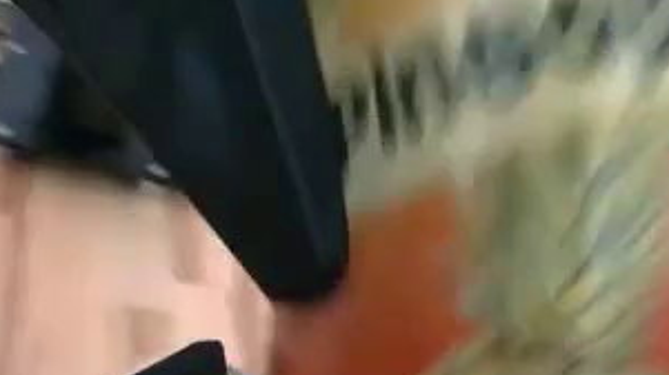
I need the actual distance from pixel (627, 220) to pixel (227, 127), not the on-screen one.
Best guess: 50 millimetres.
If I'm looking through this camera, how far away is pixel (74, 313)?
It's roughly 449 millimetres from the lens.
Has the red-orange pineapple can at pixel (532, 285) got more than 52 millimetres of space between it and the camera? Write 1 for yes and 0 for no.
1
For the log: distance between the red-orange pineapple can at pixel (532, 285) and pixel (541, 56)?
Approximately 26 millimetres.
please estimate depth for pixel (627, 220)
78 millimetres from the camera.
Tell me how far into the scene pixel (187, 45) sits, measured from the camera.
Estimated at 96 millimetres.
